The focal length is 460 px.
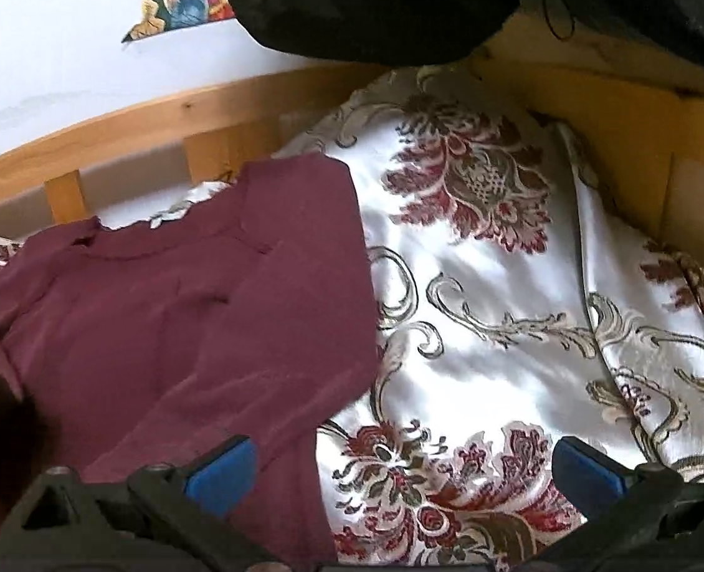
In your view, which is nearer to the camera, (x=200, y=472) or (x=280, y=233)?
(x=200, y=472)

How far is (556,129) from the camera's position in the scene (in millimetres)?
419

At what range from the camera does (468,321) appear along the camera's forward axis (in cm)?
30.0

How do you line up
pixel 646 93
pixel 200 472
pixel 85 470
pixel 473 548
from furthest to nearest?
pixel 646 93 > pixel 85 470 > pixel 473 548 > pixel 200 472

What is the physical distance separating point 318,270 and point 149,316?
0.144 meters

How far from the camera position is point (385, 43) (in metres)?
0.324

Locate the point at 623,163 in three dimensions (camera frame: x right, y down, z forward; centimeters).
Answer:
(24.4, -11.9, 36.2)

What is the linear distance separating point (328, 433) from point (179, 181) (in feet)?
1.343

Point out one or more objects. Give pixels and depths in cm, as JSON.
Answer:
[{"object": "white satin bedspread", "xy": [525, 345], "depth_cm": 28.1}]

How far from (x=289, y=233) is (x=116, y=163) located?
0.310 meters

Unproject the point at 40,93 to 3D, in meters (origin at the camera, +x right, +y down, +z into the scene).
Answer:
(-0.423, -0.265, 0.479)

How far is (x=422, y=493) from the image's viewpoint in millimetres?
229

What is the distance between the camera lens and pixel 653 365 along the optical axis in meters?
0.229

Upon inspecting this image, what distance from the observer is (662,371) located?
22.2cm

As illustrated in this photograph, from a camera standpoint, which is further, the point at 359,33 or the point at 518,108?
the point at 518,108

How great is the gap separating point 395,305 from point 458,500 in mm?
147

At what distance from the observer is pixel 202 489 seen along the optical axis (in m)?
0.095

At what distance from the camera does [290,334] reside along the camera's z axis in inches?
12.35
